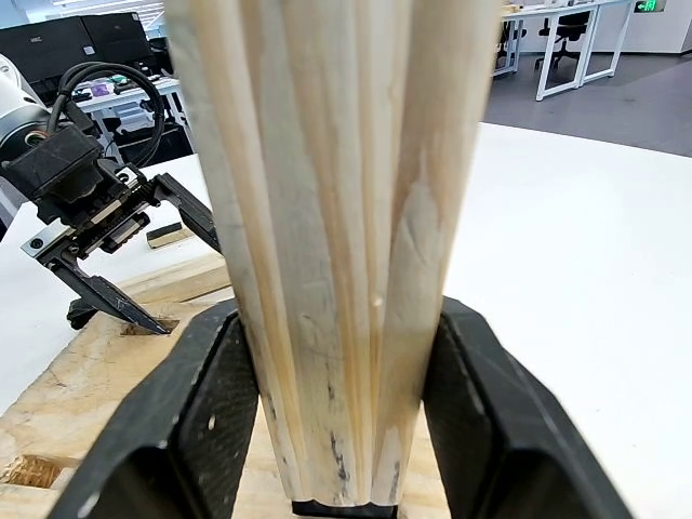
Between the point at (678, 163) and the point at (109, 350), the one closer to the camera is the point at (109, 350).
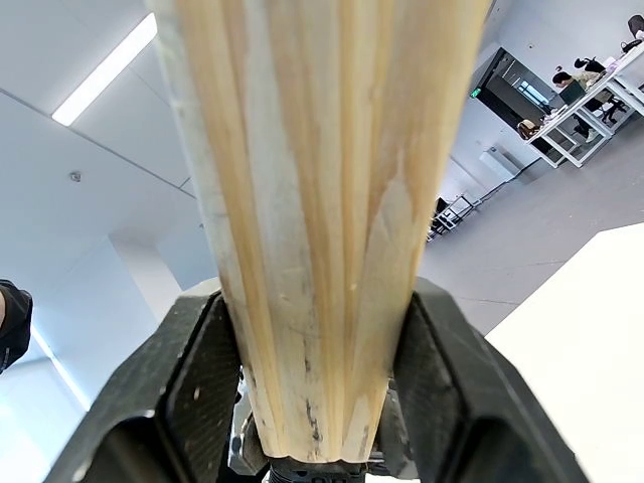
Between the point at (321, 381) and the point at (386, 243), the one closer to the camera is the point at (386, 243).
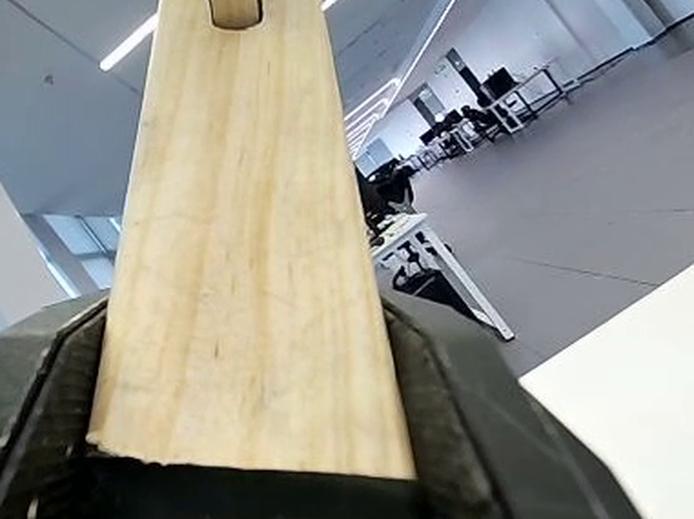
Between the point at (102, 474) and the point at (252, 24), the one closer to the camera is the point at (102, 474).
